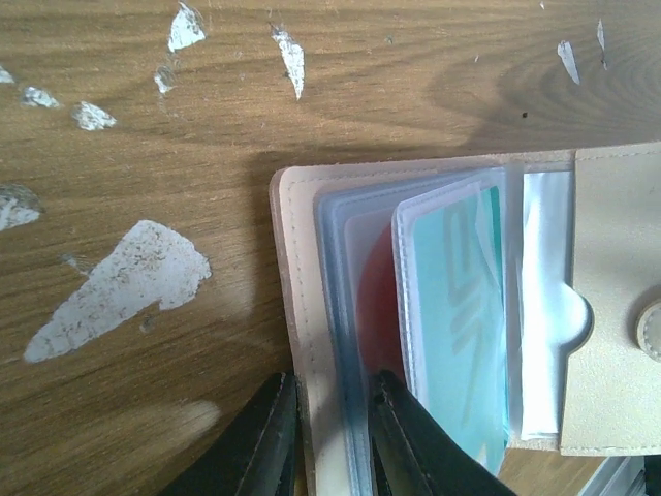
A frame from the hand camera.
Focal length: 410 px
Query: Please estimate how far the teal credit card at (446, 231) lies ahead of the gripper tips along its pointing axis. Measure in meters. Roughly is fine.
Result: 0.01m.
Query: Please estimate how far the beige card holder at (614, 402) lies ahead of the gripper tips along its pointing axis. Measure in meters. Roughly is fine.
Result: 0.02m.
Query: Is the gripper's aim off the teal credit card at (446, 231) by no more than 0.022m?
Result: No.
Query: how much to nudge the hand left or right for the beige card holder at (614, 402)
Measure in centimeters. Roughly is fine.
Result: Close to 9cm right.
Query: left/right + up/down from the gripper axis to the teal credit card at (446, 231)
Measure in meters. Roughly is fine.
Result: Move 0.03m right and 0.04m up.
